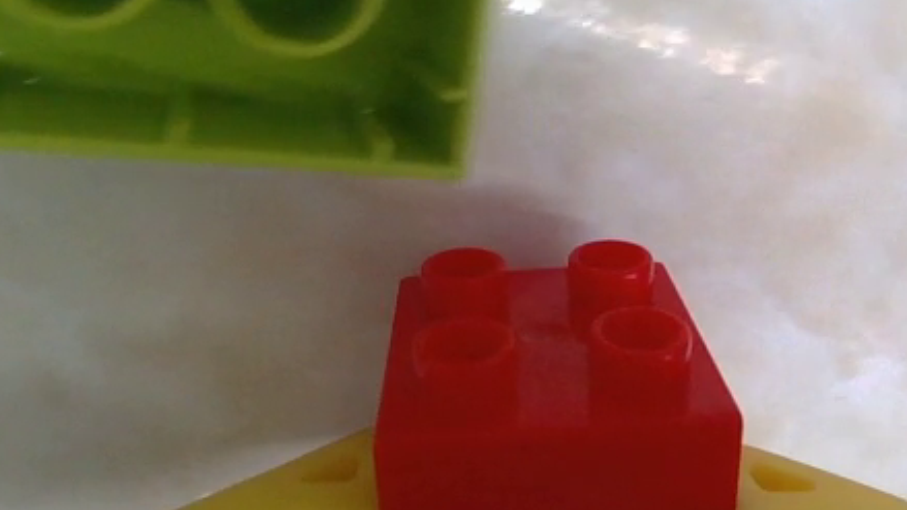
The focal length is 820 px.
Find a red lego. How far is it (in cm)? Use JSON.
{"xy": [558, 436], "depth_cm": 6.6}
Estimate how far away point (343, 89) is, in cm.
7.9
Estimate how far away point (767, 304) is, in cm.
12.4
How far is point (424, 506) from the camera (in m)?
0.07
